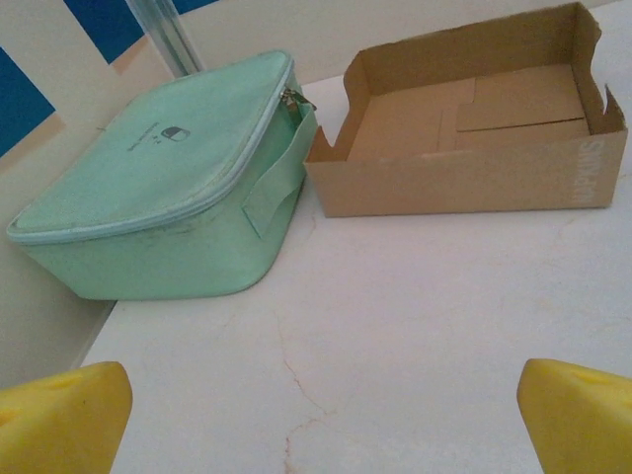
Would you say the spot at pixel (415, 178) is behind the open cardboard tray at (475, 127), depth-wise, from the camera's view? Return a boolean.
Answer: False
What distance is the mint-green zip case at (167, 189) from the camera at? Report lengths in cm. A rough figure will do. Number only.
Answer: 28
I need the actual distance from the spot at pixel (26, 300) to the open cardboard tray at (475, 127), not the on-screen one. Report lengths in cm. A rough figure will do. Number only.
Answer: 43
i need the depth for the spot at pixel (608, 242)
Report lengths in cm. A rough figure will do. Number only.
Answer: 23
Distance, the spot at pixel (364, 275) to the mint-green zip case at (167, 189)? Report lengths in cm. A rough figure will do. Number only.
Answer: 16
